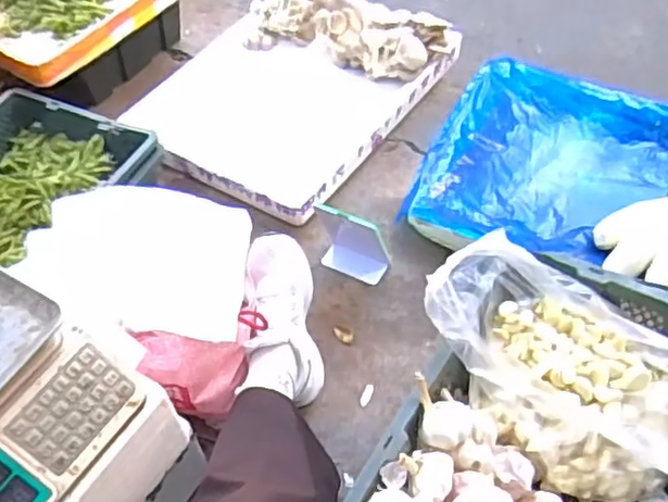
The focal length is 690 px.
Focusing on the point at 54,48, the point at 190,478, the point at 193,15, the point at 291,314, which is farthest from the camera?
the point at 193,15

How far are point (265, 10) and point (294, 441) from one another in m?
1.08

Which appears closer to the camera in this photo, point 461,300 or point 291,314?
point 461,300

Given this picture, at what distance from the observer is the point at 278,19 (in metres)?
1.58

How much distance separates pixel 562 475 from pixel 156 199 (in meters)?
0.62

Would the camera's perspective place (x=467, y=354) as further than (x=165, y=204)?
No

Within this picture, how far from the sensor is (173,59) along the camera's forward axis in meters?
1.68

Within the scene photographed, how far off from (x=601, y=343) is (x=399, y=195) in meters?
0.60

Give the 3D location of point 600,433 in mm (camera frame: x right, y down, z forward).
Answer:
(286, 197, 725)

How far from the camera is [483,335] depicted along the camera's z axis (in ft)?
2.56

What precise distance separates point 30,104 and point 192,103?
307 mm

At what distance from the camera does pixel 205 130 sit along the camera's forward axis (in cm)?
138.2

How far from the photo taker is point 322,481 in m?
0.82

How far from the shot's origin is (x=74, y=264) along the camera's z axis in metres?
0.89

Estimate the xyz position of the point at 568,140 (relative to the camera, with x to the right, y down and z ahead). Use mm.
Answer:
(433, -196, 1323)

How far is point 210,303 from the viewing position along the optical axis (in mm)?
877

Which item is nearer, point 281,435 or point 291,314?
point 281,435

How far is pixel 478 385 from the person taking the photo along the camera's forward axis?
762 mm

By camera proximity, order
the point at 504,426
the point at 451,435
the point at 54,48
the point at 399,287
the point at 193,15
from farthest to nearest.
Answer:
the point at 193,15, the point at 54,48, the point at 399,287, the point at 504,426, the point at 451,435

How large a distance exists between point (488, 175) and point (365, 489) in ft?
2.48

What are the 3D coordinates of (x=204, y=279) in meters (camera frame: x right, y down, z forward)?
(-0.168, 0.040, 0.889)

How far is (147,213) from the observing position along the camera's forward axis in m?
0.92

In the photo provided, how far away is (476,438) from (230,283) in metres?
0.37
